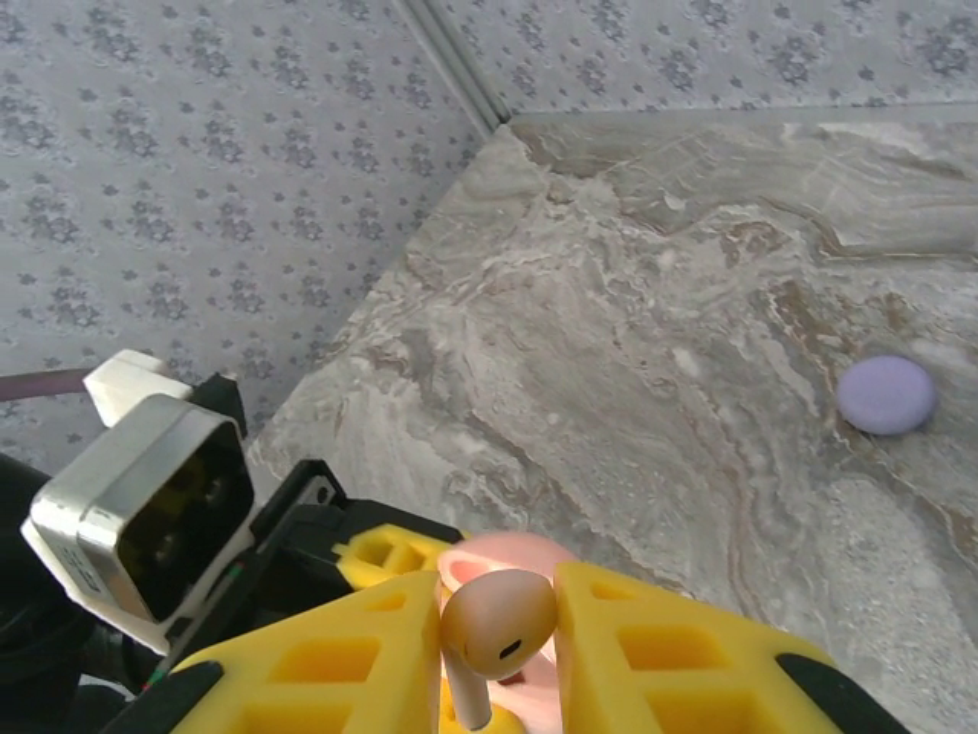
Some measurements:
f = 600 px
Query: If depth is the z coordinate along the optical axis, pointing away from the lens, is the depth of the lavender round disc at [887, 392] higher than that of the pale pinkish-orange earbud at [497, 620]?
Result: yes
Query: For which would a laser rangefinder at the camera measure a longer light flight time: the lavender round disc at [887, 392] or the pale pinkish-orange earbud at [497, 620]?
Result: the lavender round disc
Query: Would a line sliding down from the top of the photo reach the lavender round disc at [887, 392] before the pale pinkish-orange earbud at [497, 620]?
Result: yes
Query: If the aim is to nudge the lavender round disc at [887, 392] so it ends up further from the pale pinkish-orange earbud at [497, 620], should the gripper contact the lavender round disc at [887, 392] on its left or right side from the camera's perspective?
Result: left
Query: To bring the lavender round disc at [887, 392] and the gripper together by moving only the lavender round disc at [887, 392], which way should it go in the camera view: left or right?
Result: left
